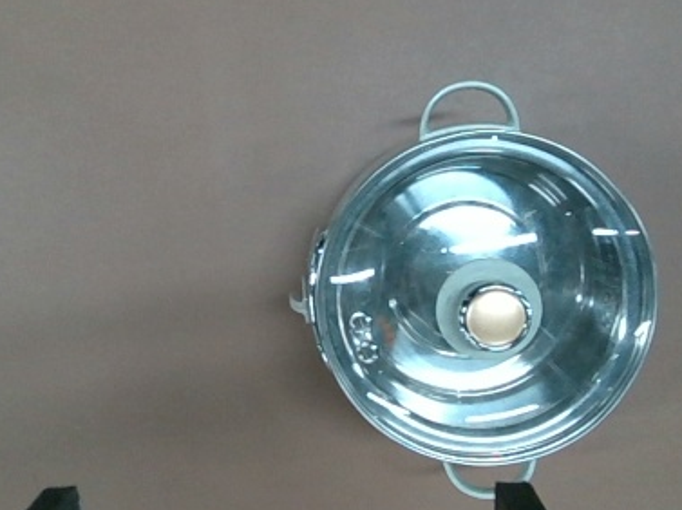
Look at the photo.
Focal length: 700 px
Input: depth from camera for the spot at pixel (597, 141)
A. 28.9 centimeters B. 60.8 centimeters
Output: B
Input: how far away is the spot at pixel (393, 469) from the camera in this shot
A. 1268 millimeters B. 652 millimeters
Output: B
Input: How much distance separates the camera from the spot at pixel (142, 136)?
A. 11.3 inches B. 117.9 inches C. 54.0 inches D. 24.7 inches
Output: D
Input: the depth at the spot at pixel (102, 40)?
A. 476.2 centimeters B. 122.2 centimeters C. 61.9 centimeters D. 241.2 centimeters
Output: C
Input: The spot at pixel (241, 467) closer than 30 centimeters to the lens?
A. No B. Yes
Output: A
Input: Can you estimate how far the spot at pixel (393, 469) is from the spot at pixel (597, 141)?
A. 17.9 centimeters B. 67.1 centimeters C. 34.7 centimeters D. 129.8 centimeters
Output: C
